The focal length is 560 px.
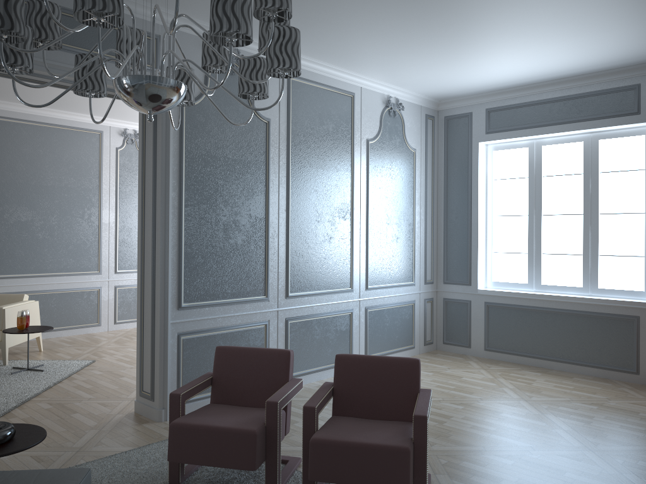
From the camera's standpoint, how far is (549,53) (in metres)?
4.52

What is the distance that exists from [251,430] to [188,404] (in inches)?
58.4

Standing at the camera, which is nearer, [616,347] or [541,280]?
[616,347]

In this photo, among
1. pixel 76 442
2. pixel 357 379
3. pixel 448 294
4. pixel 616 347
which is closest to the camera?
pixel 357 379

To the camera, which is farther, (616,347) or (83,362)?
(83,362)

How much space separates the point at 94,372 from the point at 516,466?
371 centimetres

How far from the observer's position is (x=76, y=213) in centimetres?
695

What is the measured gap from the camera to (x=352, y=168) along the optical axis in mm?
5154

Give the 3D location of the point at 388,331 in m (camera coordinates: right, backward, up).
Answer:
(0.65, -5.57, -0.99)

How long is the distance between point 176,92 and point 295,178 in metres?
2.86

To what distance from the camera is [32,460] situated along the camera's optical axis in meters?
3.10

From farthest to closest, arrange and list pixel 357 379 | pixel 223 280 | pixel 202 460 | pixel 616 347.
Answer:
1. pixel 616 347
2. pixel 223 280
3. pixel 357 379
4. pixel 202 460

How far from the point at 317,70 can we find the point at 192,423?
3209mm

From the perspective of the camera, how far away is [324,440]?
246cm

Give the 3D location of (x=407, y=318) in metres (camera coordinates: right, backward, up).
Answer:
(0.88, -5.81, -0.90)

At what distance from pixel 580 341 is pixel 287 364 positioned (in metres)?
3.33

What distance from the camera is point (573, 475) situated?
295cm

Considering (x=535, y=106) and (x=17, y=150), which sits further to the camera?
(x=17, y=150)

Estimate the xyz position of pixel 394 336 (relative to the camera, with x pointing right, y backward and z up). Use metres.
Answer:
(0.72, -5.64, -1.05)

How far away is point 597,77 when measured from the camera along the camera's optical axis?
5056 millimetres

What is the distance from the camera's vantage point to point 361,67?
4.94 metres

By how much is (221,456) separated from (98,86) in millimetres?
1701

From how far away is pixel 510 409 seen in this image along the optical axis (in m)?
4.08
